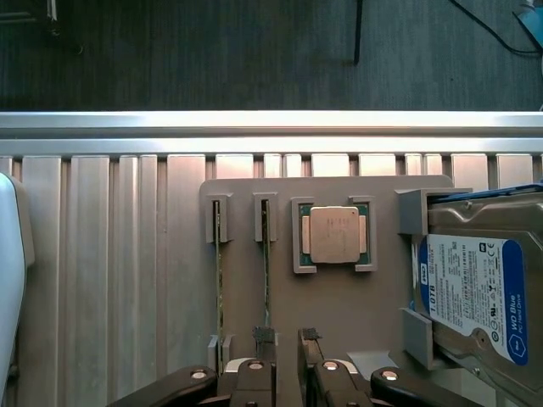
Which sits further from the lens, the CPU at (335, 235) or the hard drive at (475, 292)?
Farther: the CPU

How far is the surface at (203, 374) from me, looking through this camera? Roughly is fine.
Maybe 10 centimeters.

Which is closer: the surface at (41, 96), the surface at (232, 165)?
The nearer one is the surface at (232, 165).

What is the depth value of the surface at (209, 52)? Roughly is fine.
Approximately 115 centimeters.

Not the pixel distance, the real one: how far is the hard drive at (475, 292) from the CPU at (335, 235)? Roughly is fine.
Roughly 10 centimeters in a straight line.

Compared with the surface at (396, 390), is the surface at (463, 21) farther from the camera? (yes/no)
yes

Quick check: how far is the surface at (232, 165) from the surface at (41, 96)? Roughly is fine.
Straight line: 115 centimeters.

